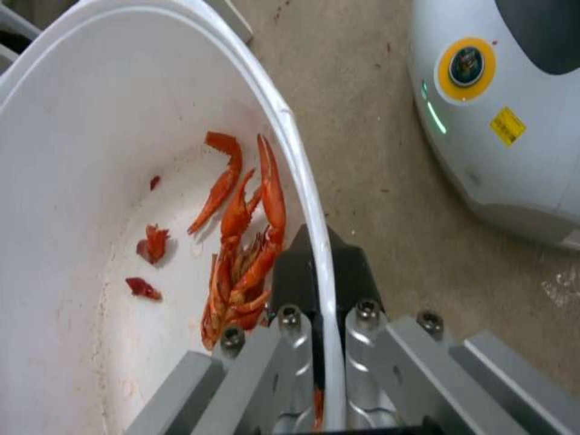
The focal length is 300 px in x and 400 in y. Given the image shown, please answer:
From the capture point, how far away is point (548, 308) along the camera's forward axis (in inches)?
23.26

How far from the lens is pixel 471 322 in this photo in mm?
642

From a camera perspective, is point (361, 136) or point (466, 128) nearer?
point (466, 128)

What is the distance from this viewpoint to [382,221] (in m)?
0.743

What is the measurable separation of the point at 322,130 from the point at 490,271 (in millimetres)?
482

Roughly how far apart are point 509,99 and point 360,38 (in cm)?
46.9

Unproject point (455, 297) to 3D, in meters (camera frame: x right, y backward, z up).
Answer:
(0.372, -0.660, -0.129)

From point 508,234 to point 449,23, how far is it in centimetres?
36.2

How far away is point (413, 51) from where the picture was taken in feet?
1.910

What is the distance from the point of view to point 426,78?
0.537 meters

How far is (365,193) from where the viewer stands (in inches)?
30.27

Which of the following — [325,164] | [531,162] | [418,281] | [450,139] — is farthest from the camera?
[325,164]

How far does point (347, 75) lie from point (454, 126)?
394mm

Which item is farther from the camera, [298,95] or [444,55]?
[298,95]

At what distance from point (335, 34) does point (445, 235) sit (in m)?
0.522

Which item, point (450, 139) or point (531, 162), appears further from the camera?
point (450, 139)

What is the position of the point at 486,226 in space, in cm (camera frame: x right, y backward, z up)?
(43.5, -64.9, -1.1)

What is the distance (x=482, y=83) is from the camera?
18.28 inches

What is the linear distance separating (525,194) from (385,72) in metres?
0.434

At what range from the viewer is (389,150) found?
0.755m

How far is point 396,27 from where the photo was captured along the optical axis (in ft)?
2.593

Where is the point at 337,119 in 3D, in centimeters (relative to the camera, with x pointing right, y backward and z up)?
(13.5, -82.6, 21.0)

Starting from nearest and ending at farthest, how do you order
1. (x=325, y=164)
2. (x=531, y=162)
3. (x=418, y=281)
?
1. (x=531, y=162)
2. (x=418, y=281)
3. (x=325, y=164)
